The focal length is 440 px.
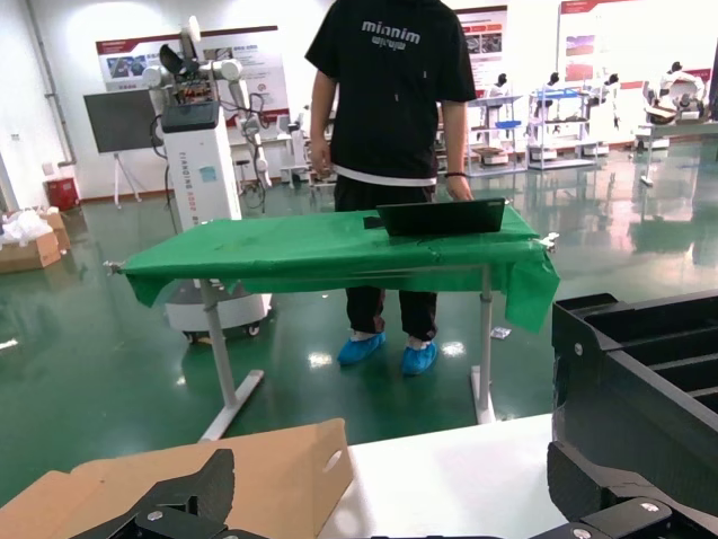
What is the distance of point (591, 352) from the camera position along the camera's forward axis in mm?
364

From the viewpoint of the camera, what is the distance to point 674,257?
3.015m

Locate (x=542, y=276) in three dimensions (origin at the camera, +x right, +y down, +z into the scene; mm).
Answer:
(471, 19, 1134)

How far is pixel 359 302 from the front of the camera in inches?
77.35

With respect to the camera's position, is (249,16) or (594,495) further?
(249,16)

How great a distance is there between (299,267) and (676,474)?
98.7cm

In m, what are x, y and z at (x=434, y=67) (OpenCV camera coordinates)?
(0.256, -0.687, 1.494)

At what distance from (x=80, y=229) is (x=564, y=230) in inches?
217.91

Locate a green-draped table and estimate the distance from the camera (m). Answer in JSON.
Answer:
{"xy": [337, 241], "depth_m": 1.330}

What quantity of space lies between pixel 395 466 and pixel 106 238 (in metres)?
5.372

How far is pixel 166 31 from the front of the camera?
19.129 ft

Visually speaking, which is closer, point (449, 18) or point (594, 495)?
point (594, 495)

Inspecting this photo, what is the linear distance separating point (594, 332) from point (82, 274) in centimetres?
435.1

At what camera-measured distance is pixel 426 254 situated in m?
1.140

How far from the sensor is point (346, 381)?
1979mm

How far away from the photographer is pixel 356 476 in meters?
0.454

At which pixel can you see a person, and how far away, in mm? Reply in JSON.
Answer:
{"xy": [392, 100], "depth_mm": 1515}

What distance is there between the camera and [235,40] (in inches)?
235.58

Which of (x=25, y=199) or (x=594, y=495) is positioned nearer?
(x=594, y=495)
